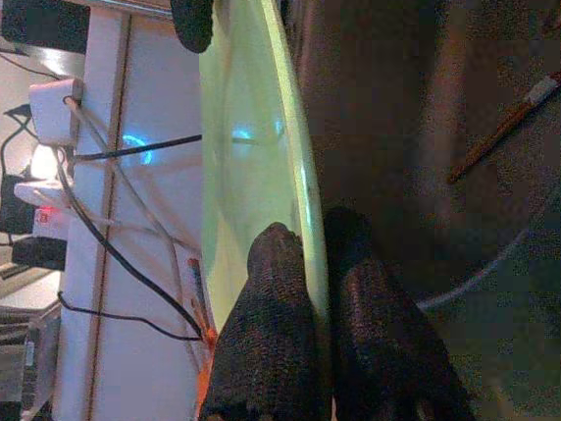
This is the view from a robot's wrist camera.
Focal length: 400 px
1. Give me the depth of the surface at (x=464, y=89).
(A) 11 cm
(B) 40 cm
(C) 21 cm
B
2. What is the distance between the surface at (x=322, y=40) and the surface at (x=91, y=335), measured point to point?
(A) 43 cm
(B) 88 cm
A
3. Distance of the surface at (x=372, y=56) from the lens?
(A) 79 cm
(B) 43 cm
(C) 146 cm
B
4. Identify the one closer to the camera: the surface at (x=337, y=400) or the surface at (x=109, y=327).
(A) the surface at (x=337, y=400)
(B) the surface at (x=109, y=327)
A
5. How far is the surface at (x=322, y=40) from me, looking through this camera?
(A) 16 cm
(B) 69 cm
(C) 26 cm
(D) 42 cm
D
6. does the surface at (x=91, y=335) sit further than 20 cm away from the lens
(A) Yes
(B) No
A
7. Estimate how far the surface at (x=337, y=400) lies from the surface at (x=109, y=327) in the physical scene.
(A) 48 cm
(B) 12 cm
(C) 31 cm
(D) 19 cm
A
